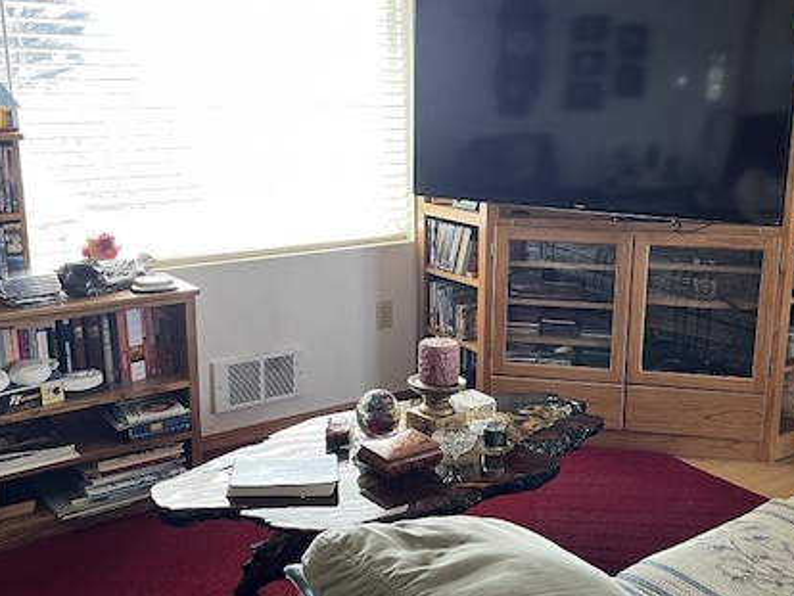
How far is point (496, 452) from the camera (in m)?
2.295
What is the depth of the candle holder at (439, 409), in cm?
242.2
